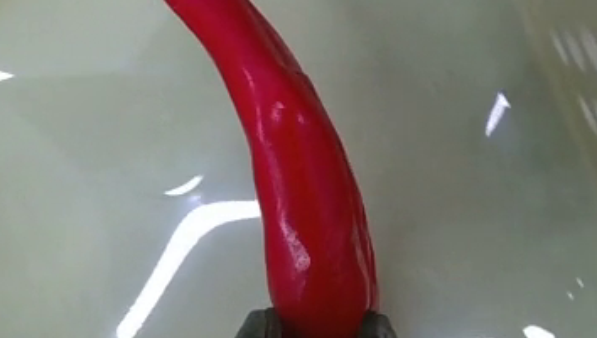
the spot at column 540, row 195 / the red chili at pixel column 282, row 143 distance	0.071 meters.
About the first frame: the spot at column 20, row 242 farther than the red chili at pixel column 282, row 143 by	0.071 meters.
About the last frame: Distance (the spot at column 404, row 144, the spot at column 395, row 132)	0.003 meters.
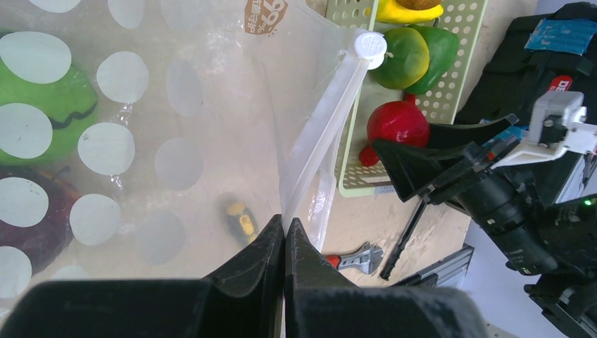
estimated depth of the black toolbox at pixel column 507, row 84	0.559 meters.
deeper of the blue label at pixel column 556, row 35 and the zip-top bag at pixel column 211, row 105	The blue label.
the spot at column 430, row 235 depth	0.701 meters.
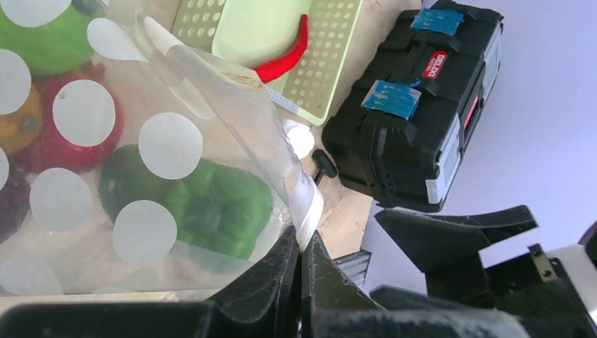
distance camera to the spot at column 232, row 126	0.149 meters.
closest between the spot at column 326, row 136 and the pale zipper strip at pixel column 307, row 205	The pale zipper strip at pixel column 307, row 205.
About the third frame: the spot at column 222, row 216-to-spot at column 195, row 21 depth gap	0.209 meters.
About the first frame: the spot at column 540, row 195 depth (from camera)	0.169 meters.
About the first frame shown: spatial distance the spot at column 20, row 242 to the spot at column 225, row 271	0.058 meters.
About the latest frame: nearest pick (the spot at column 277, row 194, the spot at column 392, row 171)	The spot at column 277, row 194.
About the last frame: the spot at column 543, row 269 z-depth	0.242 meters.
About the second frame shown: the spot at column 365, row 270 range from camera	0.561 meters.
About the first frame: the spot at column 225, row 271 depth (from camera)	0.191 meters.
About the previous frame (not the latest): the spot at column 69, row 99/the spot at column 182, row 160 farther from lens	The spot at column 182, row 160.
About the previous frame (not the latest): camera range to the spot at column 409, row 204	0.601 meters.
